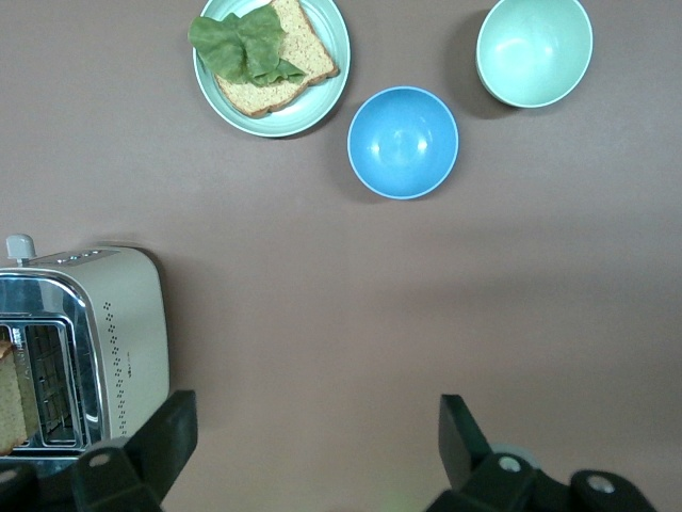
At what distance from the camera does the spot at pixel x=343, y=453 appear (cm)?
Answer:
64.4 cm
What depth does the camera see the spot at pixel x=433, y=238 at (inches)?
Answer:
22.9 in
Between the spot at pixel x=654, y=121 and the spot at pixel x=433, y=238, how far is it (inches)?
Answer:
13.0 in
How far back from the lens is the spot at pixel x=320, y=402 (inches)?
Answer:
24.8 in
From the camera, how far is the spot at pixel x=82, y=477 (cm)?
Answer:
9.8 cm
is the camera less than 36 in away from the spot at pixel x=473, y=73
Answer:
yes
